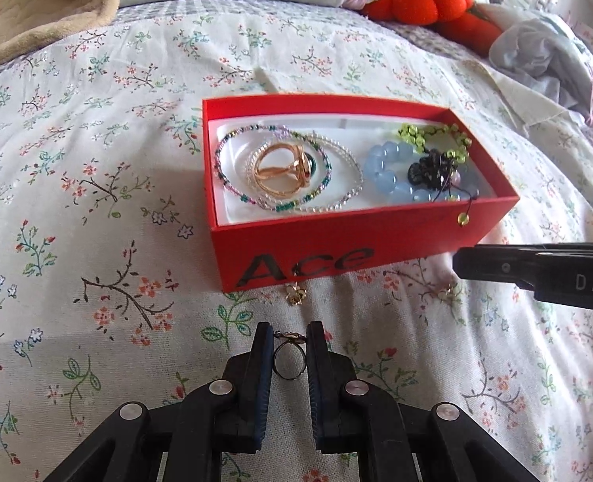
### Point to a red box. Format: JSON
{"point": [331, 237]}

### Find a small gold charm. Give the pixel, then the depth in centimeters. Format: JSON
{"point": [294, 294], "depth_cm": 14.9}

